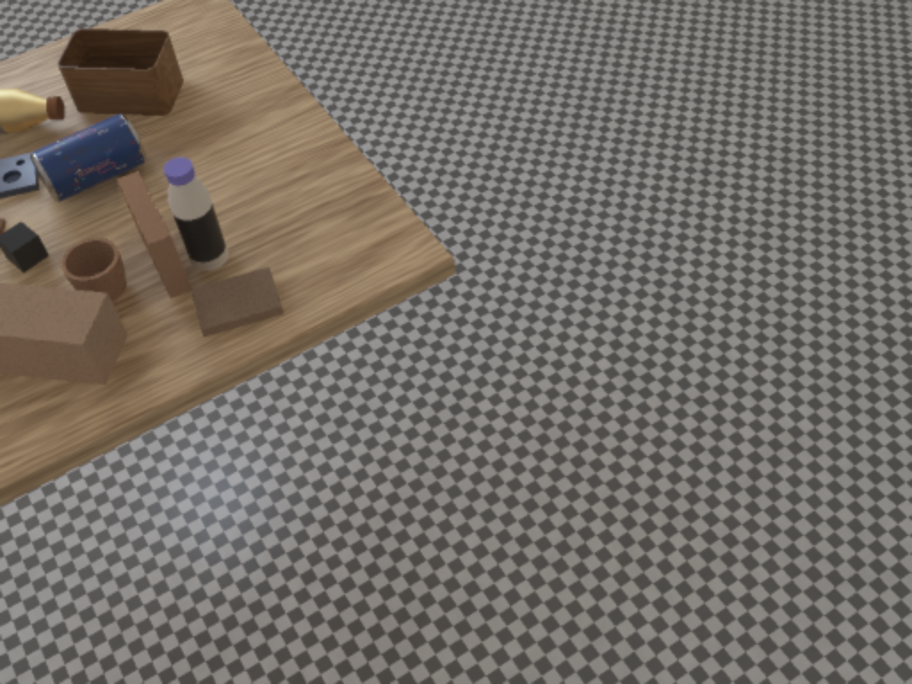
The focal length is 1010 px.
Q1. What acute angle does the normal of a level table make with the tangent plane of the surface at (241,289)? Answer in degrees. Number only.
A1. 90

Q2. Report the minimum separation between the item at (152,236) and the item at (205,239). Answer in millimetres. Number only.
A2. 13

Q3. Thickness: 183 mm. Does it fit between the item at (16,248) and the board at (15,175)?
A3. No.

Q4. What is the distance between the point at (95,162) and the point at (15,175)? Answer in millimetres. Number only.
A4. 135

